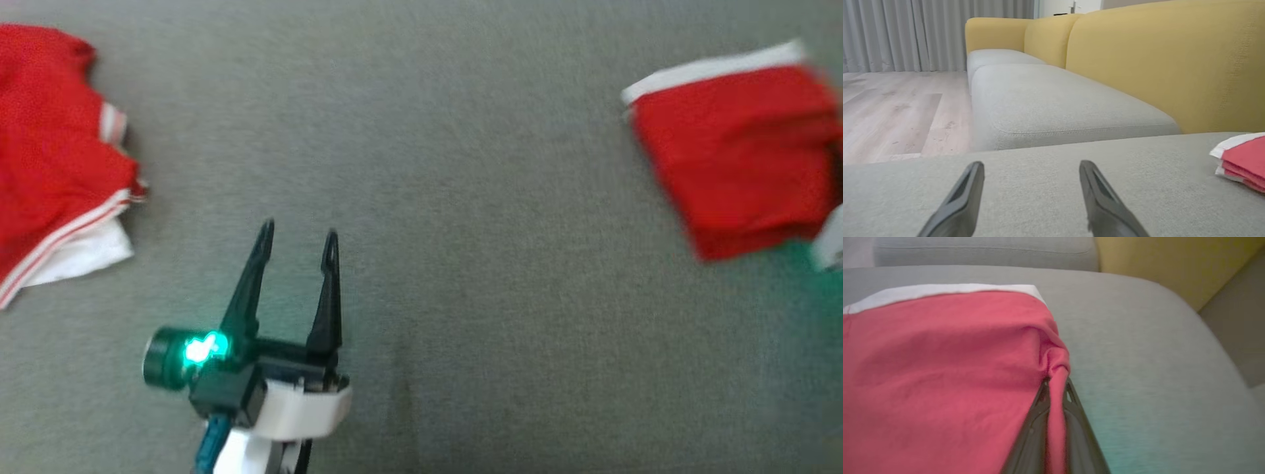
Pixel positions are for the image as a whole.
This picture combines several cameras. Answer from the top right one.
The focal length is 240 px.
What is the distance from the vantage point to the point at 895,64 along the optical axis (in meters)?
3.14

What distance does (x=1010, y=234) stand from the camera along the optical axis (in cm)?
20.1

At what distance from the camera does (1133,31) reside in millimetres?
1027

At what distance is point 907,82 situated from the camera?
8.395 feet

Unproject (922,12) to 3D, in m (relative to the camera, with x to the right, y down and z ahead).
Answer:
(-1.676, -1.358, 3.105)

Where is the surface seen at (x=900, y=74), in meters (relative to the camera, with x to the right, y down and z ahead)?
(-1.953, -0.577, 3.000)

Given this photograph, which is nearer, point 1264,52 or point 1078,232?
point 1078,232

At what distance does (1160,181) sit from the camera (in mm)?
301

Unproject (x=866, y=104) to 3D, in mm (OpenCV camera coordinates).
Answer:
(-1442, -119, 1759)

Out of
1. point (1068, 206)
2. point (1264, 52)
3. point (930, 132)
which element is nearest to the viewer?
point (1068, 206)

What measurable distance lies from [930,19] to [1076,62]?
8.417 ft

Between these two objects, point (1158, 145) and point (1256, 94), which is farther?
point (1256, 94)

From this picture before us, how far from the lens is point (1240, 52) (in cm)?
65.4

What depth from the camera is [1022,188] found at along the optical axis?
267 millimetres

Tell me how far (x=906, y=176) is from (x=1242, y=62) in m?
0.78

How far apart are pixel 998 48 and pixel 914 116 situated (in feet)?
4.59

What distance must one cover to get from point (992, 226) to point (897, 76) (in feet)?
10.54

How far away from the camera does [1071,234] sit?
8.17 inches

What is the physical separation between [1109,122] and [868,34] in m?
3.55

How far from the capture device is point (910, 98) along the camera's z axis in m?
1.96

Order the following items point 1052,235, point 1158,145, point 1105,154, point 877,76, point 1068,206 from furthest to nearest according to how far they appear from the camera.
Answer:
point 877,76 > point 1158,145 > point 1105,154 > point 1068,206 > point 1052,235

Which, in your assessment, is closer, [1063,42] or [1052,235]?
[1052,235]

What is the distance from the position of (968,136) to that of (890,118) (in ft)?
2.06
